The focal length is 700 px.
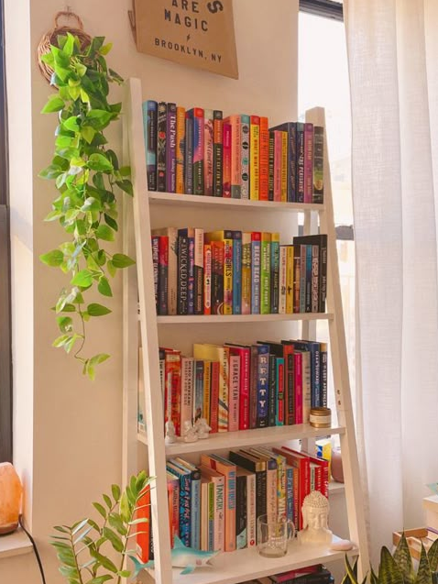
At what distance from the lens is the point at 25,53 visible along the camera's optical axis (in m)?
1.89

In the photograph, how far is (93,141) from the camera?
5.80ft

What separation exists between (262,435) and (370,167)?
99cm

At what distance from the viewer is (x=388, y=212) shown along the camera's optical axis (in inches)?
92.0

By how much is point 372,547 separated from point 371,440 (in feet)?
1.19

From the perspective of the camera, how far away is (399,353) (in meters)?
2.34

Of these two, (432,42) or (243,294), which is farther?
(432,42)

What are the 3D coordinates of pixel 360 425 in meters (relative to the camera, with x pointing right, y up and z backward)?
(0.47, -0.44, -2.31)

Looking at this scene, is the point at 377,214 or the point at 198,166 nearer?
the point at 198,166

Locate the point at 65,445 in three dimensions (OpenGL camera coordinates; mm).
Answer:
(-415, -414, -1913)

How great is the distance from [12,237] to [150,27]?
708 millimetres

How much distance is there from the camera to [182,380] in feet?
6.14

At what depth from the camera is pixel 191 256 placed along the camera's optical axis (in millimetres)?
1855

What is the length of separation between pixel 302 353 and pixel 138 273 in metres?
0.53

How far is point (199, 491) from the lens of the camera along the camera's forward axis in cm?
187

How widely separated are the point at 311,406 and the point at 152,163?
82 centimetres

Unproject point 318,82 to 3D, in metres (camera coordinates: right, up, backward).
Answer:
(0.37, 0.78, -2.62)

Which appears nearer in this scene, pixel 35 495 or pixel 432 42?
pixel 35 495

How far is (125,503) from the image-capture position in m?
1.68

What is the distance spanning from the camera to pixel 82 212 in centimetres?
173

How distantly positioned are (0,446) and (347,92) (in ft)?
5.75
